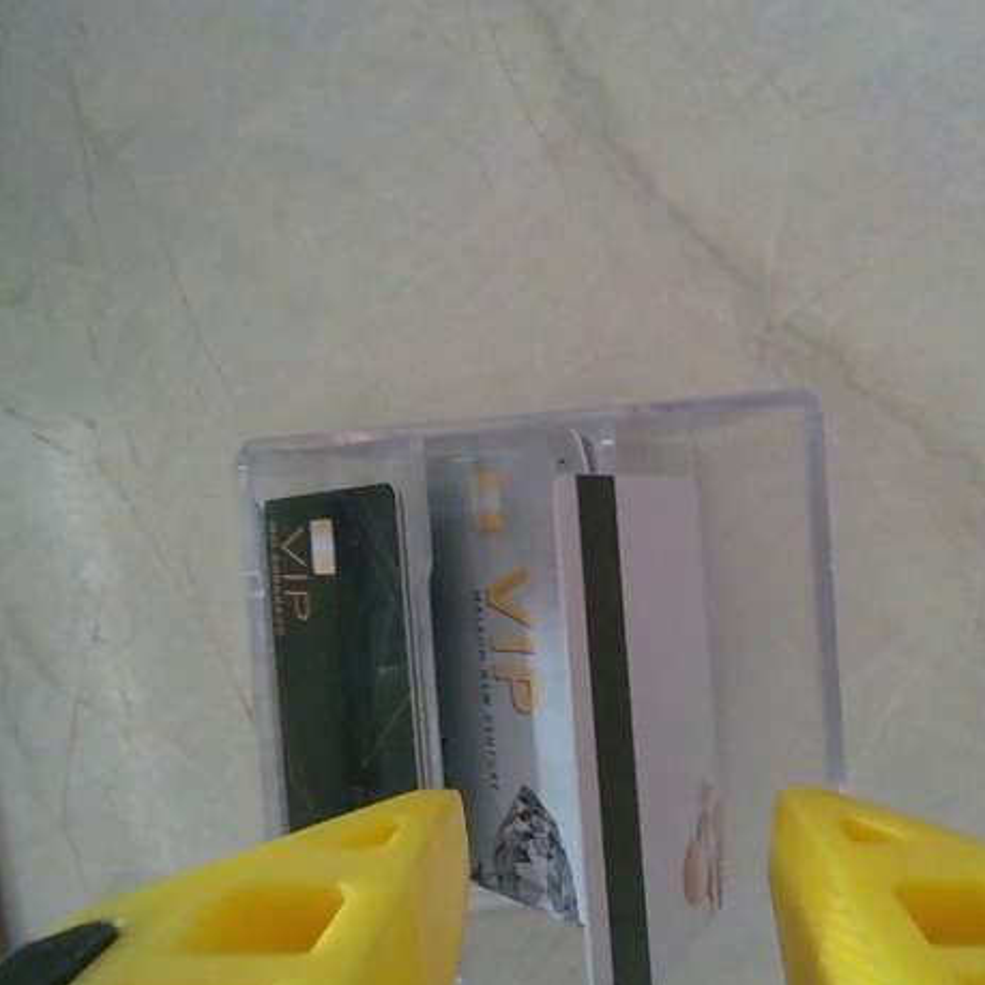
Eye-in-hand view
From the fingertips, the distance to the pale VIP card near x=492, y=689 comes to 2.8 inches.
From the fingertips, the distance to the dark green VIP card near x=337, y=644 comes to 3.4 inches.
